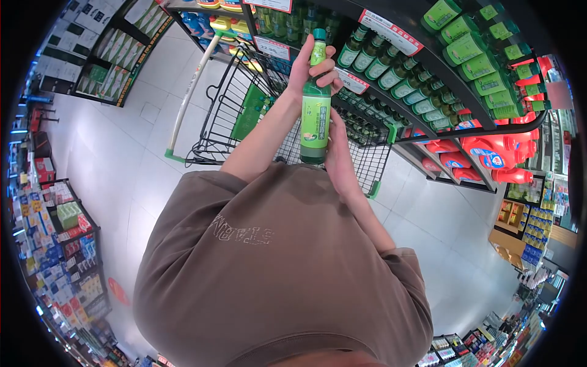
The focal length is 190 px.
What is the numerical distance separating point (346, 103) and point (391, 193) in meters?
1.02

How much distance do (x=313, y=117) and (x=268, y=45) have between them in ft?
1.53

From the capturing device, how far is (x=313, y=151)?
12.93 inches

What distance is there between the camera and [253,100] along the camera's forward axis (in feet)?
2.56

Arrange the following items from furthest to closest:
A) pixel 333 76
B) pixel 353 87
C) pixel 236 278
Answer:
pixel 353 87 > pixel 333 76 > pixel 236 278

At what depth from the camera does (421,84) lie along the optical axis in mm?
413

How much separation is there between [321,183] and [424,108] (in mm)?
449

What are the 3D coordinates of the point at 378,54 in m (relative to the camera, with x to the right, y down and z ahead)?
(0.236, -0.361, 0.408)

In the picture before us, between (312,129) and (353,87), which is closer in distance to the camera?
(312,129)

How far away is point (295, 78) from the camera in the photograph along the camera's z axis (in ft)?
0.95

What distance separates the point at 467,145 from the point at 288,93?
863 mm

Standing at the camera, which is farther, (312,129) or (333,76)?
(312,129)

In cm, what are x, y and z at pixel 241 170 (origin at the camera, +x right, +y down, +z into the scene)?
(-10.0, -2.1, 34.3)

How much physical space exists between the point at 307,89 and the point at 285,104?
0.05m

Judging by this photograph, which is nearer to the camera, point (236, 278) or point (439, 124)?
point (236, 278)

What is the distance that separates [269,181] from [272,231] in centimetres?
12.9

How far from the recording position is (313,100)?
0.29m

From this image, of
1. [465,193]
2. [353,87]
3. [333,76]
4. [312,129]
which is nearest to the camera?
[333,76]

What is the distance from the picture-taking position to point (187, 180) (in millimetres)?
305

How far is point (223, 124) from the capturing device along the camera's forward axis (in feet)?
2.23

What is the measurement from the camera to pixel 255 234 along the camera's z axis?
0.722 feet

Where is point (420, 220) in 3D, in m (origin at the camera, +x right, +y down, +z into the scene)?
(1.197, 0.370, 1.484)

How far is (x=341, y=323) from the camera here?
0.15 m
